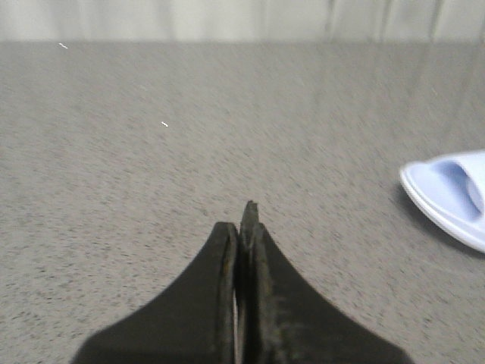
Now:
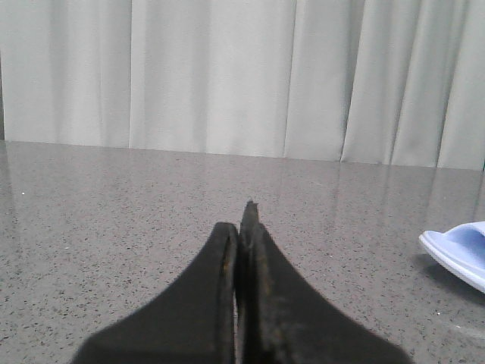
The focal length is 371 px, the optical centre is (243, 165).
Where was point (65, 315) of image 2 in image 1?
[50, 299]
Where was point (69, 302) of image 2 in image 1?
[51, 282]
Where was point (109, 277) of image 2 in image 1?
[87, 244]
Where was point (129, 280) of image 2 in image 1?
[108, 248]
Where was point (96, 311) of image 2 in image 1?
[79, 291]
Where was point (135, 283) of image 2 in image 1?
[114, 251]
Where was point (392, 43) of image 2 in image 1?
out of view
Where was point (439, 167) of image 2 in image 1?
[434, 41]
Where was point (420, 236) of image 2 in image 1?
[402, 174]
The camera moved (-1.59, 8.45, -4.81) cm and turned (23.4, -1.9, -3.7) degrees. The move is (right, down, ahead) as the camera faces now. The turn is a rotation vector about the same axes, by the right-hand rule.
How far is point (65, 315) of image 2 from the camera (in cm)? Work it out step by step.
Match in image 1: (50, 299)
Lens distortion: small
With the camera's turn undone = (50, 299) rotated by (-23.4, 1.9, 3.7) degrees = (-1, 490)
Shift in y = 490 - 315 = 175 px
Pixels from centre = 490 - 165 = 325 px
Depth = (focal length · move down - pixels from centre · move ahead) / shift = (371 · 8.45 - 325 · (-4.81)) / 175 = (3134.95 - (-1563.25)) / 175 = 4698.2 / 175 = 26.8 cm
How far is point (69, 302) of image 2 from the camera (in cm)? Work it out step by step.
Match in image 1: (51, 282)
Lens distortion: small
With the camera's turn undone = (51, 282) rotated by (-23.4, 1.9, 3.7) degrees = (7, 464)
Shift in y = 464 - 302 = 162 px
Pixels from centre = 464 - 165 = 299 px
Depth = (focal length · move down - pixels from centre · move ahead) / shift = (371 · 8.45 - 299 · (-4.81)) / 162 = (3134.95 - (-1438.19)) / 162 = 4573.14 / 162 = 28.2 cm
